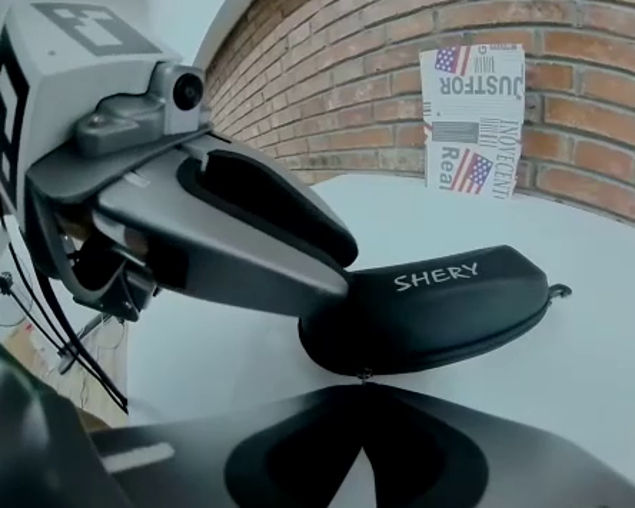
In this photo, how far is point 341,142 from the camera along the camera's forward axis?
0.62 m

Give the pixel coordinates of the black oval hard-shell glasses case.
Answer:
(439, 305)

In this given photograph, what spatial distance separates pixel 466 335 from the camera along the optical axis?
0.10 meters

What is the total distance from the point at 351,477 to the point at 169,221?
0.14m

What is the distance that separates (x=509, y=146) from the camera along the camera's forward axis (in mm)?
244

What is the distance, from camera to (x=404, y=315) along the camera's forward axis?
107mm

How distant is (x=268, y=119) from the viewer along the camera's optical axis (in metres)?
0.87

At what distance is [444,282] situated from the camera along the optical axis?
0.11 metres

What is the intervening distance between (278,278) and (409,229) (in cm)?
24.9

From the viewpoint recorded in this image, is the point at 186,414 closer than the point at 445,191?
Yes

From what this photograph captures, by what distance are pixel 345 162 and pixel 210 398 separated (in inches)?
25.68

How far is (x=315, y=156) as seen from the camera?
0.74m

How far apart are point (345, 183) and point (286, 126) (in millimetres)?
430

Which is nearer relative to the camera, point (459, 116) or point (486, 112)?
point (486, 112)

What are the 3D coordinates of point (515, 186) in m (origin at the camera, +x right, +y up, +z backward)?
(0.360, 0.142, -0.297)

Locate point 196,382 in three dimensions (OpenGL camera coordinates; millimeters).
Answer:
(-105, -102, -157)

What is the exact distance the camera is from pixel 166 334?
22.0 centimetres

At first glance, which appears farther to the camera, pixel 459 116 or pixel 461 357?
pixel 459 116
